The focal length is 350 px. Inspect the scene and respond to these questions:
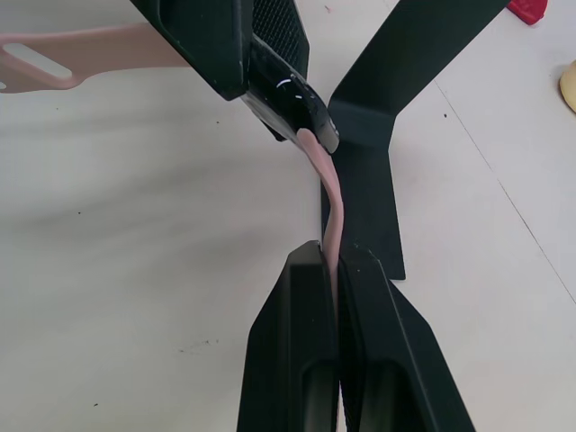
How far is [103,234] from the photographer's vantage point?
0.526 feet

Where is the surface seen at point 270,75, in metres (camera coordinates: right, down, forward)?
(-0.004, -0.029, 0.073)

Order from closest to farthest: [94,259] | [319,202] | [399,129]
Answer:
1. [94,259]
2. [319,202]
3. [399,129]

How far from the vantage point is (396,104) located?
23.3cm

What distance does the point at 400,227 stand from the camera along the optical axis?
0.741 ft

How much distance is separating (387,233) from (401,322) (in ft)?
0.516

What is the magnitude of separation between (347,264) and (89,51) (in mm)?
87

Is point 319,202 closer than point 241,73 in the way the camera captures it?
No

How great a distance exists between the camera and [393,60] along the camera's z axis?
0.652 feet

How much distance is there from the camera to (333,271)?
7.8 cm

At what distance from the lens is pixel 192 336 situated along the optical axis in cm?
15.6

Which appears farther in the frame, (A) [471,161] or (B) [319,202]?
(A) [471,161]

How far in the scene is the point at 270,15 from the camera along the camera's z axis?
0.102m

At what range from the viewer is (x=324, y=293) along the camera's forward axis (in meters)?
0.068

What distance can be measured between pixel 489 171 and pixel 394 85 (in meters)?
0.120

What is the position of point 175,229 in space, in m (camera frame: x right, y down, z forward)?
(-0.055, 0.006, 0.172)

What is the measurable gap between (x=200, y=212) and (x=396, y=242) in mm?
118

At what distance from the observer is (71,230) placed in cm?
15.7

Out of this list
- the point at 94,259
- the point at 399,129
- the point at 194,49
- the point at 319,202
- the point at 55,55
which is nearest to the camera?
the point at 194,49

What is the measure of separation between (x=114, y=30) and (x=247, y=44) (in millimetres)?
41

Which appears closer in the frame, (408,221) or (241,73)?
(241,73)

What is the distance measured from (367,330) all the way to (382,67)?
0.182m

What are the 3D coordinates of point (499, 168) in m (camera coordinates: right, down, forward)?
(0.170, -0.039, 0.284)
